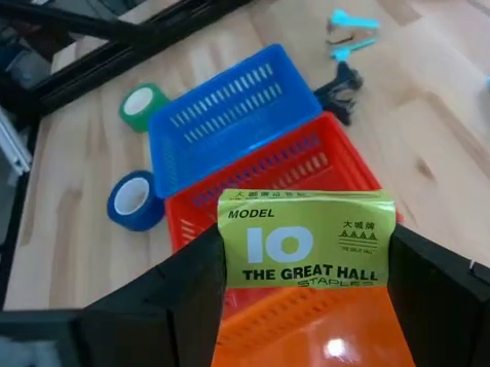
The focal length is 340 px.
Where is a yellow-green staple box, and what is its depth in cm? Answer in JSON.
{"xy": [306, 237], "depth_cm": 9.8}
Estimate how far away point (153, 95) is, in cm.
41.4
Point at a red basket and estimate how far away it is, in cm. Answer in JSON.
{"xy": [311, 160], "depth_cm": 28.6}
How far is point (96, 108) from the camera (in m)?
0.50
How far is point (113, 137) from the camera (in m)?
0.45
